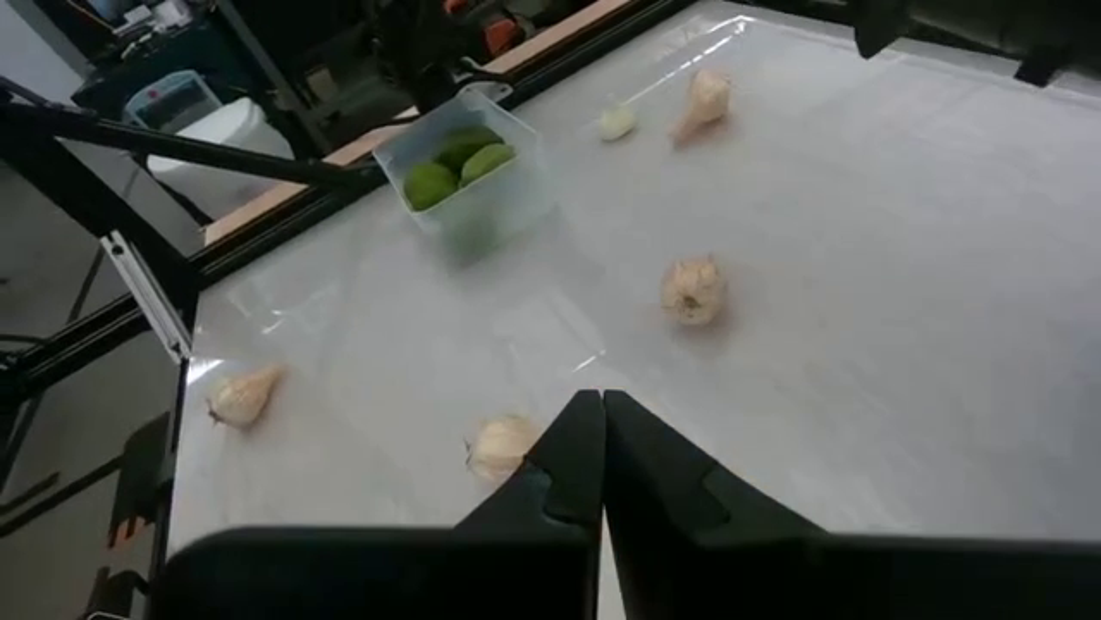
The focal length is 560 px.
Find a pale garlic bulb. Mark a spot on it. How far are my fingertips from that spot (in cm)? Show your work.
Where the fingertips would meet: pixel (609, 409), depth ≈ 10.9 cm
Pale garlic bulb: pixel (506, 438), depth ≈ 30.1 cm
Forward = object depth - fingertip depth = 30.1 - 10.9 = 19.2 cm
Right of the fingertips ≈ -3.6 cm
Down from the fingertips ≈ 4.8 cm
Straight-line distance = √(forward² + right² + down²) = √(19.2² + (-3.6)² + 4.8²) = 20.1 cm
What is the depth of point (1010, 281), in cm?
30.2
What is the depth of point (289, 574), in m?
0.035
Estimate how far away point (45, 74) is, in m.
3.530
